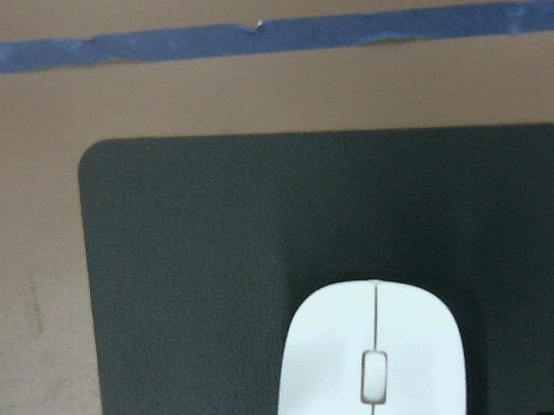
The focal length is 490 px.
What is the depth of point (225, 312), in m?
0.168
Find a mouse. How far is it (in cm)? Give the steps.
Location: (373, 393)
Edge pixels: (279, 391), (465, 391)
Size in pixels = 465 - 279 = 186 px
Real size ~ 5.7 cm
Depth = focal length * real size / size in pixels = 490 * 5.7 / 186 = 15.0 cm
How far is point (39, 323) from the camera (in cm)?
17.0
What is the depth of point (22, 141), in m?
0.162
